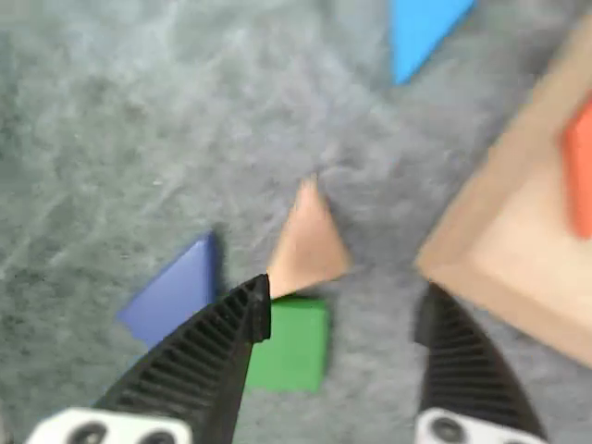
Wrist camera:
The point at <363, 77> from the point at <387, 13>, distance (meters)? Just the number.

0.018

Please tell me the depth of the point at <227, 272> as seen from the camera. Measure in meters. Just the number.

0.149

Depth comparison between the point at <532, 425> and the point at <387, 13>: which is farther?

point at <387, 13>

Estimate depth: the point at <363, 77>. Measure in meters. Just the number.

0.126

